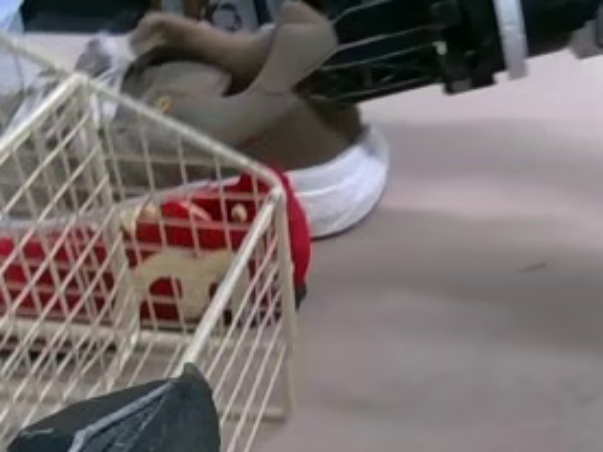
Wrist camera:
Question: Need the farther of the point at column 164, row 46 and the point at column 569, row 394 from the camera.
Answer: the point at column 164, row 46

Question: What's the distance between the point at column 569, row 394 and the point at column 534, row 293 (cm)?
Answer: around 7.6 centimetres

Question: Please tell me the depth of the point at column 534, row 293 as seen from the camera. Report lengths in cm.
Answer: around 42.1 centimetres

